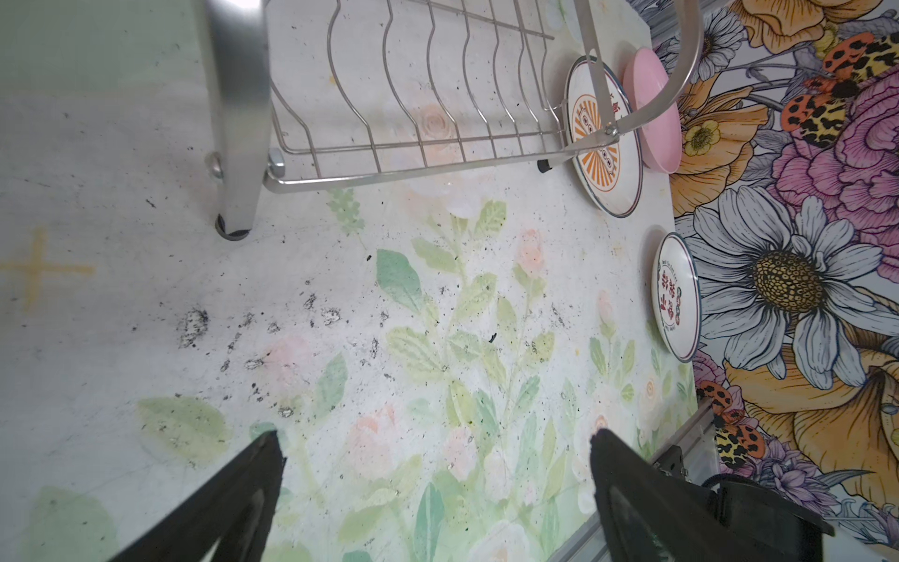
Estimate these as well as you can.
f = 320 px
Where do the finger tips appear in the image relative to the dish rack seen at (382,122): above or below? The finger tips appear below the dish rack seen at (382,122) in the image.
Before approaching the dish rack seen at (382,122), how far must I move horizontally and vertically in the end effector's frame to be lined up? To line the gripper up with the dish rack seen at (382,122) in its own frame, it should move 3.9 cm to the left and 7.5 cm up.
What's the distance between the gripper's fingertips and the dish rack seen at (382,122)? The distance separating the dish rack from the fingertips is 21.5 cm.
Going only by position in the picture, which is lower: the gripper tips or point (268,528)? Point (268,528) is lower in the picture.
